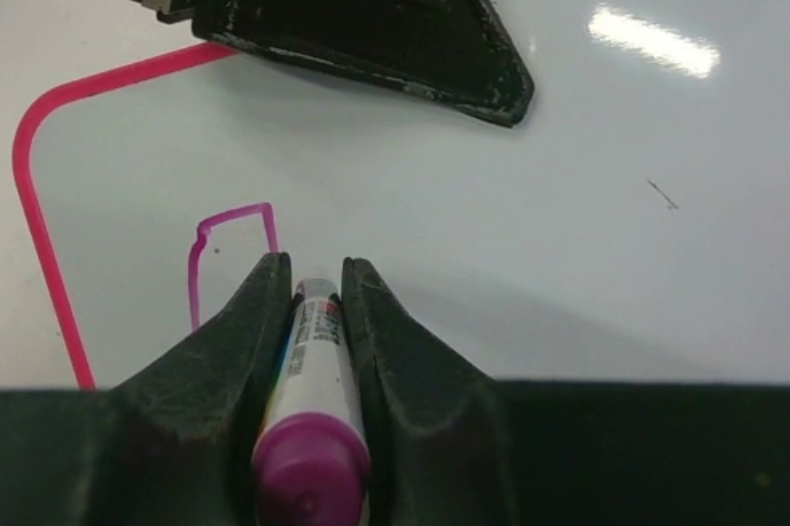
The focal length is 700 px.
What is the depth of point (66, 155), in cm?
20.9
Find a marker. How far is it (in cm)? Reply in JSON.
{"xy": [308, 460], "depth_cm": 7.3}
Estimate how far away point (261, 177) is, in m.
0.198
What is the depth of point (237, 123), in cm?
19.8
